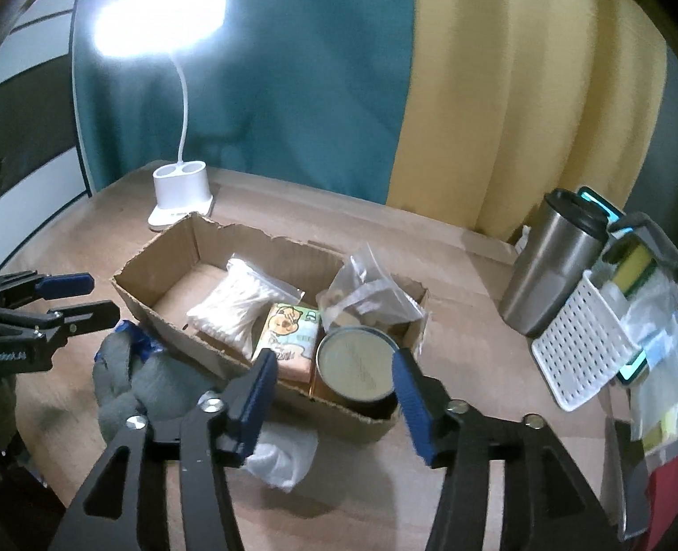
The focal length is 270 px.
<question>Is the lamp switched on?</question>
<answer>Yes, it is.</answer>
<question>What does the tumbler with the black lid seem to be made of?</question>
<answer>Brushed metal, probably steel</answer>
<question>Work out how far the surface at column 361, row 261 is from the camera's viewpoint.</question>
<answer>around 20.8 cm</answer>
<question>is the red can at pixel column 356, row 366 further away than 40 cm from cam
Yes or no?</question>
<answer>no</answer>
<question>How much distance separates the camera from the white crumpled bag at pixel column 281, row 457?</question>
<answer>around 14.0 cm</answer>
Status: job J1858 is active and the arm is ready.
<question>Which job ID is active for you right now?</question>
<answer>J1858</answer>
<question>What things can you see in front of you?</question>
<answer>I can see a lamp, an open box holding a few packets and a round tin, a dark grey glove-like item, a tumbler, a white basket of odds and ends, and curtains.</answer>
